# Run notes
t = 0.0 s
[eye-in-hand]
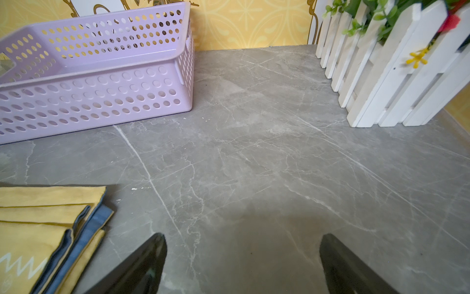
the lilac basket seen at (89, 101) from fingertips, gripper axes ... 20.6 cm left / 4.0 cm up / 16.1 cm forward
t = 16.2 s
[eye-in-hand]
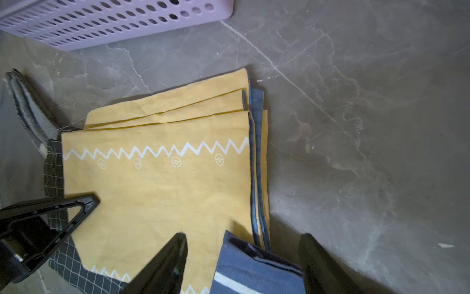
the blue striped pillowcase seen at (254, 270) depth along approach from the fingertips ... 1.8 cm
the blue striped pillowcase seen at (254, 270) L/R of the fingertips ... right
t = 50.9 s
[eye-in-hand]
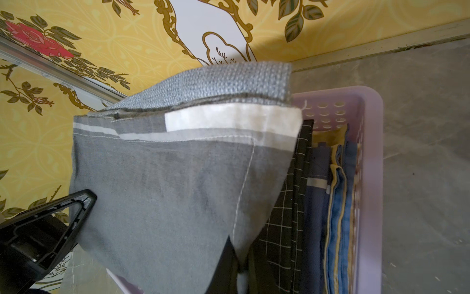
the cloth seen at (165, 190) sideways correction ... 5.9 cm left
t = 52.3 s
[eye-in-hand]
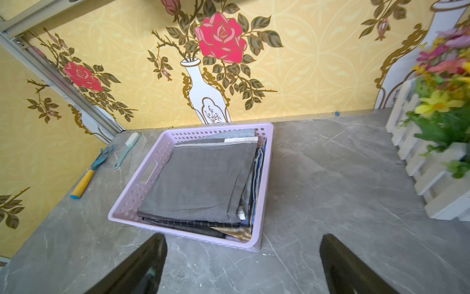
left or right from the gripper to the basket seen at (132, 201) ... left
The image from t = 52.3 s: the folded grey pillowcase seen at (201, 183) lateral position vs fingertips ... 9.0 cm left
